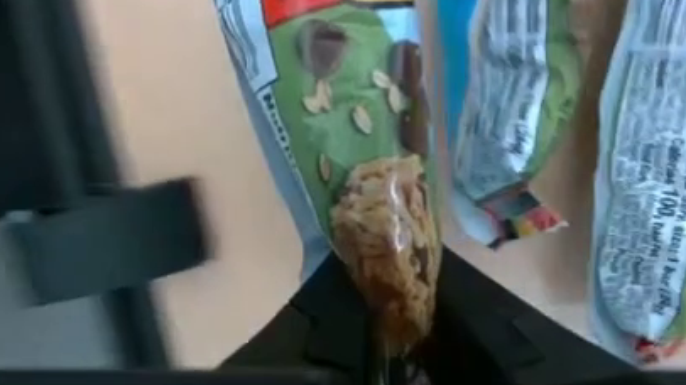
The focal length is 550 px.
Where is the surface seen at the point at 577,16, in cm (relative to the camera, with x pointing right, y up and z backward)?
(5.0, 3.8, -11.5)

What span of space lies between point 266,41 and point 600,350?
0.059 meters

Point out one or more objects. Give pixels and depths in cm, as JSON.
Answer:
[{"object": "red-and-green bar", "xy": [355, 110], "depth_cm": 7.6}]

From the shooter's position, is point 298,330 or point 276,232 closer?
point 298,330

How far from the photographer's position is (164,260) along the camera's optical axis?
158 millimetres

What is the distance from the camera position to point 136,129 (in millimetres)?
157

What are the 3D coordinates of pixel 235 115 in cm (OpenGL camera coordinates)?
(-3.1, 2.2, -15.4)

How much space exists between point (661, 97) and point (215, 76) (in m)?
0.111

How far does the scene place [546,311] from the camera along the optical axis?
158 millimetres

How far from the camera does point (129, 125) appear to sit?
0.157m

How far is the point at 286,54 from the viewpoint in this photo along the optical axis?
0.256 ft

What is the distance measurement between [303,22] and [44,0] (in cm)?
11.4

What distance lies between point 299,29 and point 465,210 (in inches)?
2.32

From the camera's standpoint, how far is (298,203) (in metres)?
0.084

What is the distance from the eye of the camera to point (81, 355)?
169 millimetres

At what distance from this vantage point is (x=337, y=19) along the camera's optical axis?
75 mm

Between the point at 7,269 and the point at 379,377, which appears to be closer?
the point at 379,377

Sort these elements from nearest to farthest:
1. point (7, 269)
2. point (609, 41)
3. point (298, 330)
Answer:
1. point (298, 330)
2. point (609, 41)
3. point (7, 269)
